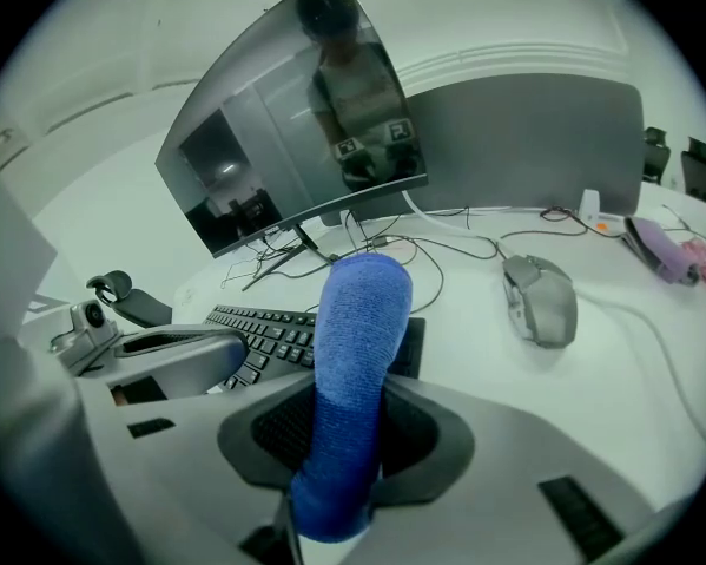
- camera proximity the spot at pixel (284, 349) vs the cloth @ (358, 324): cloth @ (358, 324)
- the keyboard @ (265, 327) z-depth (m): 0.213
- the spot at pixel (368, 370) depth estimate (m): 0.081
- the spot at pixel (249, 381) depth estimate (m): 0.157
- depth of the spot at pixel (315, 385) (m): 0.084
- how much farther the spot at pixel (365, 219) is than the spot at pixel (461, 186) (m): 0.182
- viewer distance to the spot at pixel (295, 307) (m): 0.287
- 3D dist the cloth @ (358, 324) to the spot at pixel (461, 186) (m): 0.365
